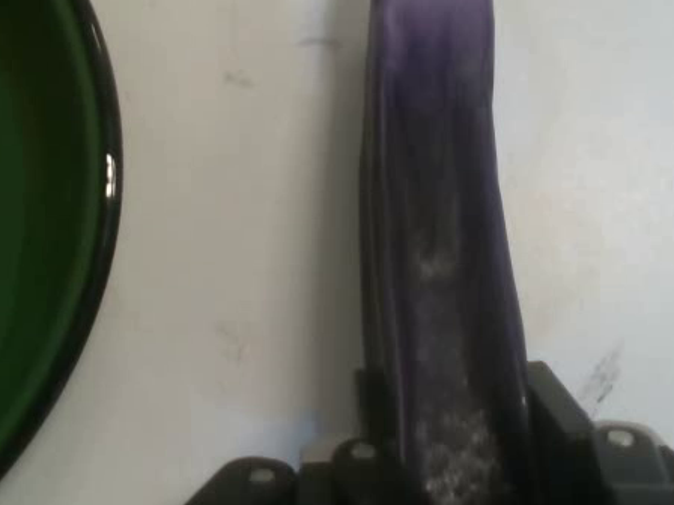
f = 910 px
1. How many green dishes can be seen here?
There is one green dish in view.
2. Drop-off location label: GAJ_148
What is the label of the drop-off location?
The drop-off location label is GAJ_148.
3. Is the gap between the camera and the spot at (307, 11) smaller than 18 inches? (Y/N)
Y.
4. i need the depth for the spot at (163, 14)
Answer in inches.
Around 9.9 inches.
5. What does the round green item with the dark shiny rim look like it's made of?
It looks like glazed ceramic or enamelled metal.
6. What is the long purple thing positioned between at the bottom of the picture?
It is between the black gripper's fingers.
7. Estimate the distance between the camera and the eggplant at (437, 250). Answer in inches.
Around 7.3 inches.
